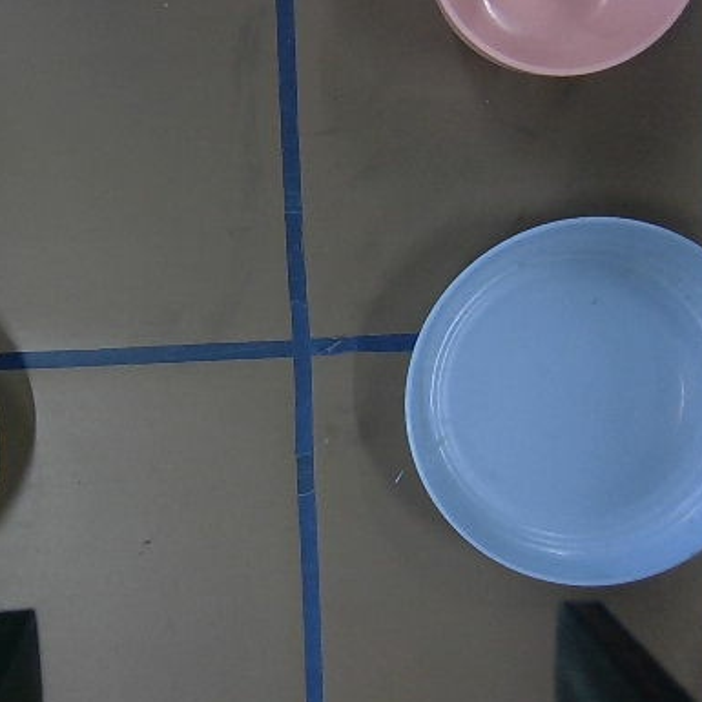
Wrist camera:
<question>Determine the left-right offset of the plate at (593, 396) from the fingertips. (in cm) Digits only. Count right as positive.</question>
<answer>19.1</answer>
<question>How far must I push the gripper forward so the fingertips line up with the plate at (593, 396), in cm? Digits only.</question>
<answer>31.7</answer>
